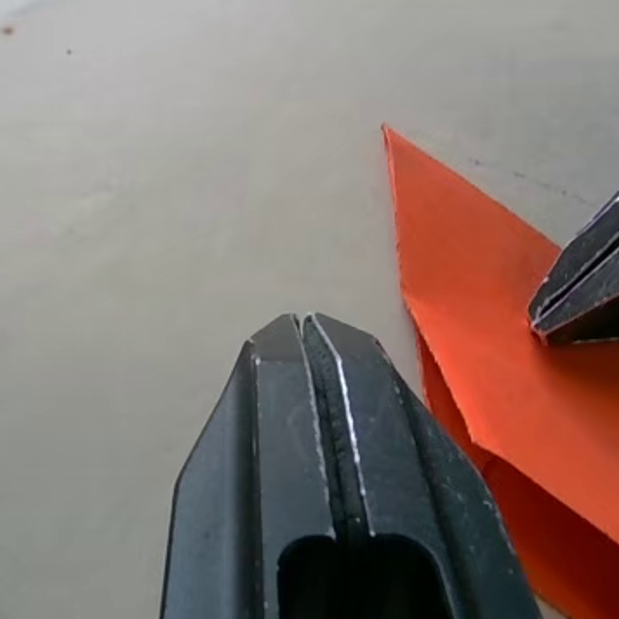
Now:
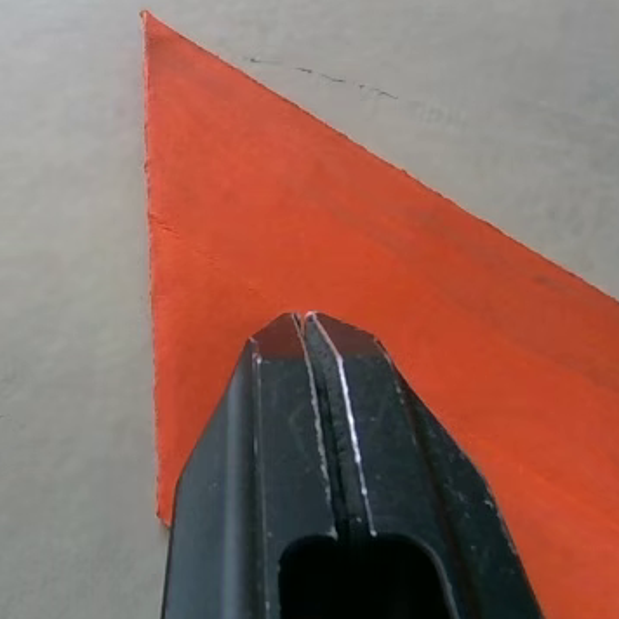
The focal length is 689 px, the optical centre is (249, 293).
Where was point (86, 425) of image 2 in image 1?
hidden
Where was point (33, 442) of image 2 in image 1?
hidden
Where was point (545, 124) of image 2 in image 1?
out of view
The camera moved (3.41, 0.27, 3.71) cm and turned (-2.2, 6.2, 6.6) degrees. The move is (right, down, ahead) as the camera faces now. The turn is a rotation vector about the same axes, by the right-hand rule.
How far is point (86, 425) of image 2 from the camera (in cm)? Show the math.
Same point in image 1: hidden, so can't triangulate
Depth ≈ 9.6 cm
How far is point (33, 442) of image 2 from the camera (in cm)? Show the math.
Same point in image 1: hidden, so can't triangulate
Depth ≈ 9.5 cm
